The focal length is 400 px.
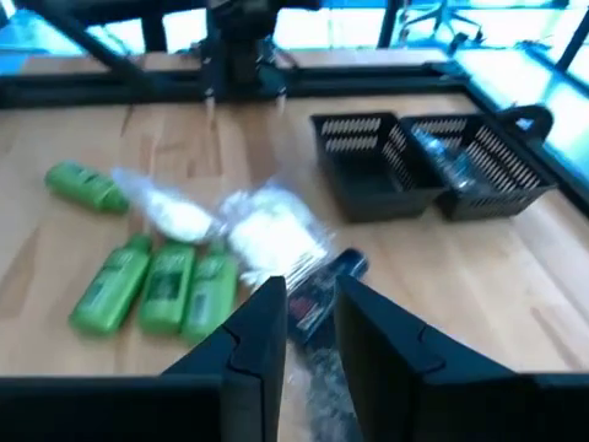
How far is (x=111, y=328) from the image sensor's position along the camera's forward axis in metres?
0.306

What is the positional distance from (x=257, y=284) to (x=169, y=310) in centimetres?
7.7

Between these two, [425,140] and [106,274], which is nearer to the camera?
[106,274]

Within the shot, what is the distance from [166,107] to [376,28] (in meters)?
3.044

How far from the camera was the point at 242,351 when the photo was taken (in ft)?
0.209

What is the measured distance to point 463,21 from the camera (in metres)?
3.401

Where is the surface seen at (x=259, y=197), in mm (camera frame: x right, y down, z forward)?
(-37, -25, 414)

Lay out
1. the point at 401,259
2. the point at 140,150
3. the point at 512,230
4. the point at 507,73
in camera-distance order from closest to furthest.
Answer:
1. the point at 401,259
2. the point at 512,230
3. the point at 140,150
4. the point at 507,73

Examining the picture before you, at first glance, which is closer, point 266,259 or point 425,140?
point 266,259

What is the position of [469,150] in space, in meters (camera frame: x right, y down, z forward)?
(0.228, -0.092, 0.529)

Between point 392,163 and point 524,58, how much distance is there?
3.243 meters

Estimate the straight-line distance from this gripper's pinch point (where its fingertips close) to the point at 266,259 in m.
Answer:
0.249

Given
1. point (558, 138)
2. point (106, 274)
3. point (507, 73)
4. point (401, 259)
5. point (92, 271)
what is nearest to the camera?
point (106, 274)

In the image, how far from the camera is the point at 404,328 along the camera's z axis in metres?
0.073

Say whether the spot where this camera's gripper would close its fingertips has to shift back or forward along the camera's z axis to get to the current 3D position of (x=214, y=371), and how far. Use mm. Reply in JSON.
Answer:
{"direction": "back", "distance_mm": 52}

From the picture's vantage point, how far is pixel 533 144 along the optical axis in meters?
0.552

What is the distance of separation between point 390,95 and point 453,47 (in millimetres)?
2928

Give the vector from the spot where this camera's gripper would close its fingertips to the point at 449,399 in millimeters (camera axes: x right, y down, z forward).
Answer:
(13, 4, -59)

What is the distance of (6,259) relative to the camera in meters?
0.361

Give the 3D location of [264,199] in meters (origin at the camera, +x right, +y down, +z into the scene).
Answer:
(-0.031, -0.022, 0.410)

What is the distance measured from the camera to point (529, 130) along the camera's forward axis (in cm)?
58.1

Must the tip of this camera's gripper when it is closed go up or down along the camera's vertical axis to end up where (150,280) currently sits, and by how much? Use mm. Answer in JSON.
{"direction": "down", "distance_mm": 32}

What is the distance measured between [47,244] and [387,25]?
265.8cm

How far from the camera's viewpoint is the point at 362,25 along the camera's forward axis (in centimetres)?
322.2

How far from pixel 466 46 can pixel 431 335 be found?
3659 millimetres

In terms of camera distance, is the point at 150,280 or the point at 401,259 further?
the point at 401,259

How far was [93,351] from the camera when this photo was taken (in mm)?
307
